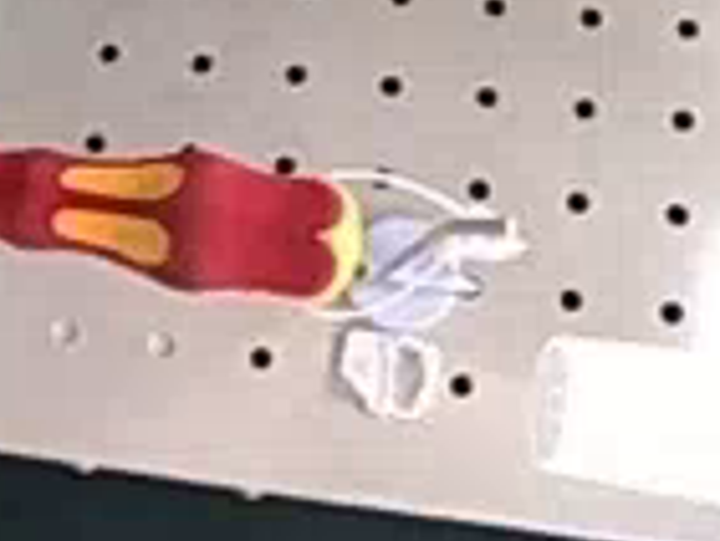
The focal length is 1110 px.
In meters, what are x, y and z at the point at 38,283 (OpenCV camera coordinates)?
(-0.097, 0.004, 0.323)

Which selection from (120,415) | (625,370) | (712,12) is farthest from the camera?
(712,12)

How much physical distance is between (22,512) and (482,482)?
0.141m

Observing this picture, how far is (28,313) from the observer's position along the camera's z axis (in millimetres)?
322

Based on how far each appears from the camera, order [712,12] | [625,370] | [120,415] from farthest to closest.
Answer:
[712,12] > [120,415] > [625,370]

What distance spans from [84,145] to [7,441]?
3.63 inches

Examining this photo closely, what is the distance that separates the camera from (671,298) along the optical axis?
1.140ft

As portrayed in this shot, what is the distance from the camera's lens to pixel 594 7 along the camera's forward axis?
35.7 cm

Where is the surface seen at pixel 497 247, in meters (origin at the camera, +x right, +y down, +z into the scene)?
(0.029, -0.005, 0.257)

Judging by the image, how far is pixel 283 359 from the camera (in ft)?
1.083

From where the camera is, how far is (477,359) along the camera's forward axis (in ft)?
1.106

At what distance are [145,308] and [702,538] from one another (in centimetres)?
17.0

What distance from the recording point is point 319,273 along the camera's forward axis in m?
0.241

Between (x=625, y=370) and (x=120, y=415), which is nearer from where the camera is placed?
(x=625, y=370)

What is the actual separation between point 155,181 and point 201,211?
0.041 ft

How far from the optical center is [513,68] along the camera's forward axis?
1.151 feet

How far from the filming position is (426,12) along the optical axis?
0.350 meters

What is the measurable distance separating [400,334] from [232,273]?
0.104 meters

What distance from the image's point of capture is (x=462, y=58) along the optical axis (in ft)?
1.146

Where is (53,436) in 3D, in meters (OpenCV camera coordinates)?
(-0.090, 0.049, 0.318)

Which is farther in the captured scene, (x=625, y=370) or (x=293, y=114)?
(x=293, y=114)

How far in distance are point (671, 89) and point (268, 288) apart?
171mm
